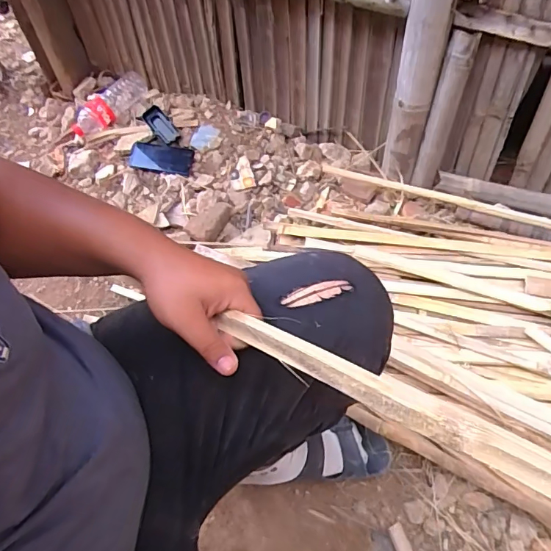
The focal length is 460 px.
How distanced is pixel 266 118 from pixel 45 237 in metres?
0.857

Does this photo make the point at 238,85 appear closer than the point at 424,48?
No

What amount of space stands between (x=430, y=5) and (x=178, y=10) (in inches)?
24.78

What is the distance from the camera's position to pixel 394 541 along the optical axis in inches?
27.71

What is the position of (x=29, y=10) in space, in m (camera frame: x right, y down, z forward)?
(-0.647, -0.695, 1.210)

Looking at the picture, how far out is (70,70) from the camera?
1.350 meters

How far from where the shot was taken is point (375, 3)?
852 mm

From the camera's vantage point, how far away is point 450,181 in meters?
1.001

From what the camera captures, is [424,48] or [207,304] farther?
[424,48]

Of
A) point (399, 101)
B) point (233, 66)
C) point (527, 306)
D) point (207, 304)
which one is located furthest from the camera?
point (233, 66)

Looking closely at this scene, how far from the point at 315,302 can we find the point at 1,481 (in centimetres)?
27.6

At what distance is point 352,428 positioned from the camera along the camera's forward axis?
2.497 feet

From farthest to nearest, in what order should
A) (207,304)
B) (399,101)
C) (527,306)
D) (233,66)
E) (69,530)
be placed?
(233,66)
(399,101)
(527,306)
(207,304)
(69,530)

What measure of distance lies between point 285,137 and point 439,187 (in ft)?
1.316

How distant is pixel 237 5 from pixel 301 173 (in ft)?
1.303

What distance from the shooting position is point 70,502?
298 millimetres

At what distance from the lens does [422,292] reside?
0.885m

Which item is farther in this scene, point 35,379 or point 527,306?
point 527,306

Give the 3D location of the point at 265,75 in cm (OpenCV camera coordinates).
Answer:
(-2.5, -49.7, 114.5)

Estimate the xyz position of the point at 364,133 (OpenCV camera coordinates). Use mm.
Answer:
(213, -342, 1108)

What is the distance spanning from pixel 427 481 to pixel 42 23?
1.447 metres

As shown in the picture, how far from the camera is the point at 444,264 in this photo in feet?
2.962

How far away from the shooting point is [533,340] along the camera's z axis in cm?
81.2
